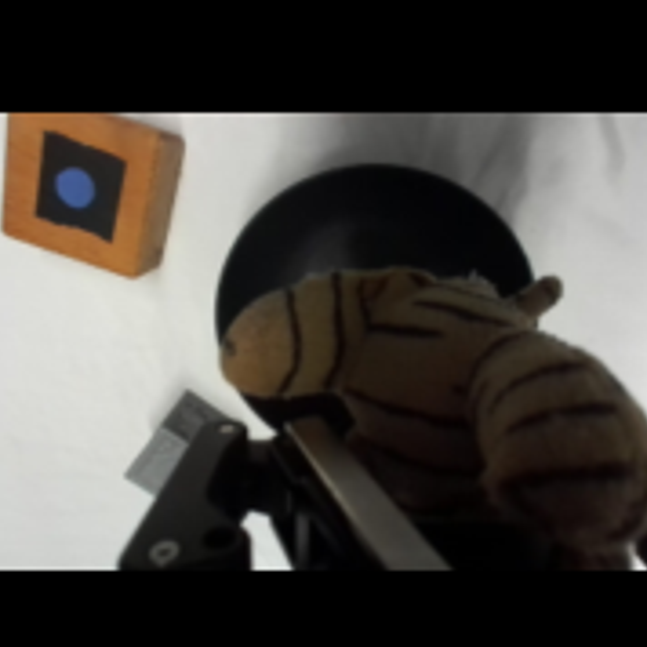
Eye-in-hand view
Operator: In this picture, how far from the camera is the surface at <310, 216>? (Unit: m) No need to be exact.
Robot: 0.26 m.
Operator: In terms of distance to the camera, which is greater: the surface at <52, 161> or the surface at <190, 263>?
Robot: The surface at <190, 263>.
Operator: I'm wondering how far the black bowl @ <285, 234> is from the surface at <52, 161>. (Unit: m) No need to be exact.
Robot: 0.14 m.
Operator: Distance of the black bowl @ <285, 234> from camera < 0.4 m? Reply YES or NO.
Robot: YES.
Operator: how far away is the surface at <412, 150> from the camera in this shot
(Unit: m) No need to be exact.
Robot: 0.27 m.
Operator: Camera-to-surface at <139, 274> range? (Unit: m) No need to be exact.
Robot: 0.28 m.
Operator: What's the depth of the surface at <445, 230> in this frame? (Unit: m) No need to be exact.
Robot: 0.26 m.
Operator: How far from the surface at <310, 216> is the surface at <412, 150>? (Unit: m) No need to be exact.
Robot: 0.07 m.
